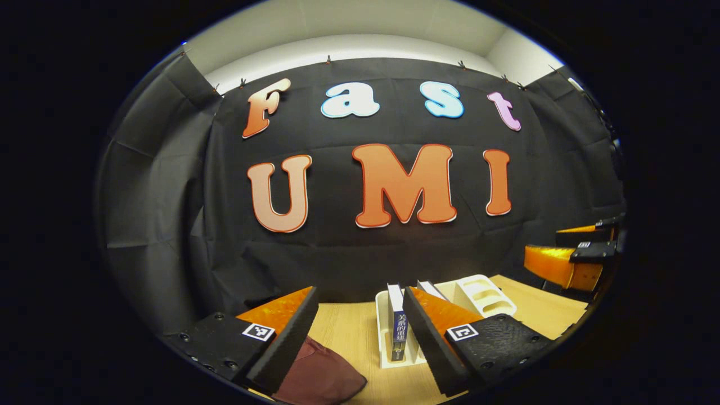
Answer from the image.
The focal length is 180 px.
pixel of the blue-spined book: (397,329)
